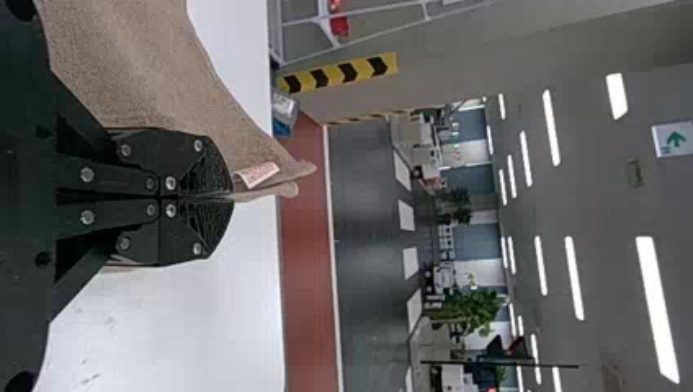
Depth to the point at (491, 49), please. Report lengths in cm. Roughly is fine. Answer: 202 cm
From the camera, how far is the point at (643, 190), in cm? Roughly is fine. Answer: 325 cm
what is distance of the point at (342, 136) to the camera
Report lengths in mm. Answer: 3785 mm
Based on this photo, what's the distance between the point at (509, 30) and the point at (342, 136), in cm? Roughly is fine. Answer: 211 cm
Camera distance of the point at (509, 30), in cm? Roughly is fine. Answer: 192 cm
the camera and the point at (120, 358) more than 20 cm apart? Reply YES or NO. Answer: YES
